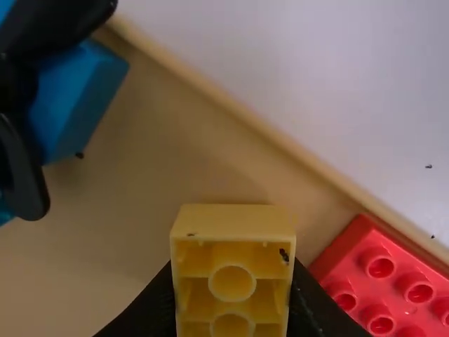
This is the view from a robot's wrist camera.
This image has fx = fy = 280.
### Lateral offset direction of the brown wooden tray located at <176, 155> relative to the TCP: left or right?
For the brown wooden tray located at <176, 155>, it's left.

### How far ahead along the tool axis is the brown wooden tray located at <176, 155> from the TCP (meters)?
Looks like 0.01 meters.

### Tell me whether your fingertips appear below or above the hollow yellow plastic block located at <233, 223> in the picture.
In the picture, the fingertips are below the hollow yellow plastic block located at <233, 223>.

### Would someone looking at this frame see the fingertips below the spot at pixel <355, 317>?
No.

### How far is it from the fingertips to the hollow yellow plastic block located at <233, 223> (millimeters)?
Around 25 millimeters to the hollow yellow plastic block located at <233, 223>.

